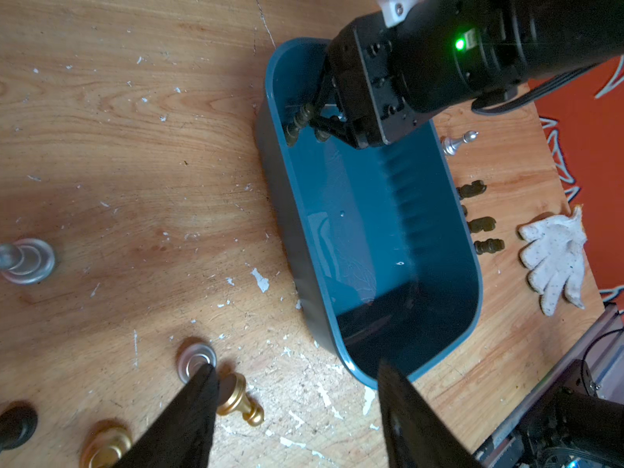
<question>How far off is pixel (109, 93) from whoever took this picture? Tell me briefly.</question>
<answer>0.179 meters, roughly.</answer>
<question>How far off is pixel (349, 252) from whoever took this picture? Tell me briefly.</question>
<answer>0.259 meters, roughly.</answer>
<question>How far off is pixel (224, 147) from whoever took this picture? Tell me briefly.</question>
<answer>0.216 meters, roughly.</answer>
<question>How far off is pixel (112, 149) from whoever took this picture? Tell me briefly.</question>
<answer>0.175 meters, roughly.</answer>
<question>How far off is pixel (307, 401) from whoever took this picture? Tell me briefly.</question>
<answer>0.217 meters, roughly.</answer>
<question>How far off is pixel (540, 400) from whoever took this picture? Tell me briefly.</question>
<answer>0.374 meters, roughly.</answer>
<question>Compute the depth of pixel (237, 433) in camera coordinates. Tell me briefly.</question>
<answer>0.188 meters.</answer>
